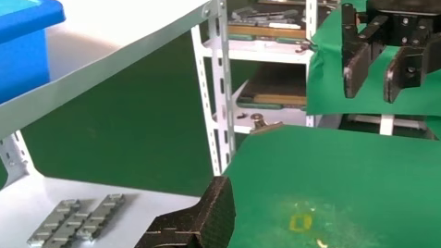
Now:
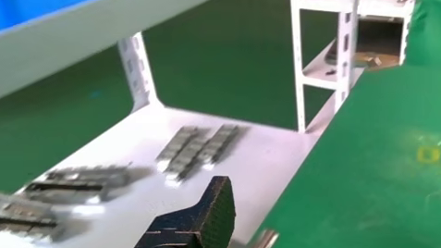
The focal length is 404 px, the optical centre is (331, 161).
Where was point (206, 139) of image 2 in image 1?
[88, 212]
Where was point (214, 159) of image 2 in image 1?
[95, 235]
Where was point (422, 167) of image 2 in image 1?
[291, 238]
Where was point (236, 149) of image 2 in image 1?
[121, 221]
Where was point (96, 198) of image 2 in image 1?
out of view
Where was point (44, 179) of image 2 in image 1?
out of view
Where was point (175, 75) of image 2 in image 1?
[80, 121]
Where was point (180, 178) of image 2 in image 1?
out of view
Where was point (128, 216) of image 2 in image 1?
out of view
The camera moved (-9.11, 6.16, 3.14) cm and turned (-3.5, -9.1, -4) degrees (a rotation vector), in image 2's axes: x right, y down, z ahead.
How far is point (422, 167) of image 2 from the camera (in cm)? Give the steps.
Same point in image 1: (291, 238)
Lens distortion: small
Without the rotation = (291, 238) rotated by (3.5, 9.1, 4) degrees = (351, 212)
Shift in x = 351 − 422 = -71 px
Pixels from centre = 351 − 331 = 20 px
Depth = (focal length × move right − pixels from centre × move ahead) / shift = (404 × (-9.11) − 20 × 3.14) / (-71) = (-3680.44 − 62.8) / (-71) = -3743.24 / (-71) = 52.7 cm
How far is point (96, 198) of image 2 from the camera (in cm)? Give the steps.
Same point in image 1: out of view, so can't triangulate
Estimated depth ≈ 63.1 cm
